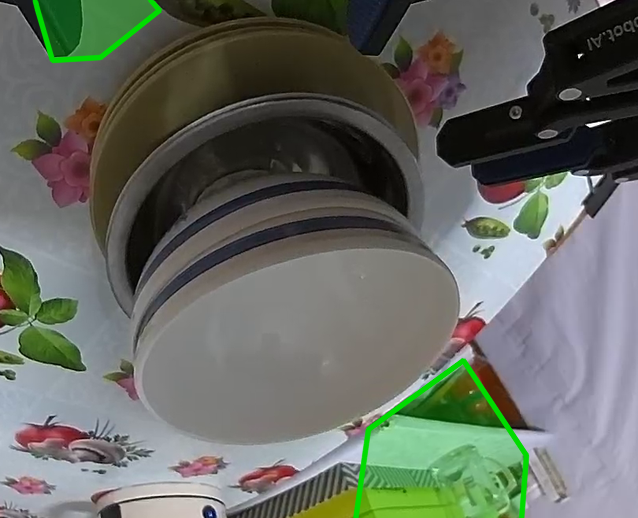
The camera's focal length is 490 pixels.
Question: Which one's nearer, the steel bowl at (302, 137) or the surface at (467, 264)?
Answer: steel bowl at (302, 137)

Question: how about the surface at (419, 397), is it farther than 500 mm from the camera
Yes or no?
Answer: Yes.

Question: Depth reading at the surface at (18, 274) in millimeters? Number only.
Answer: 223

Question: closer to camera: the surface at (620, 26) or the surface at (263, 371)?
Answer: surface at (620, 26)

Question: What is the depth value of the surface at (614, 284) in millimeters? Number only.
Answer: 1004

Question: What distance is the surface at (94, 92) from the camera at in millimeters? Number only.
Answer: 177

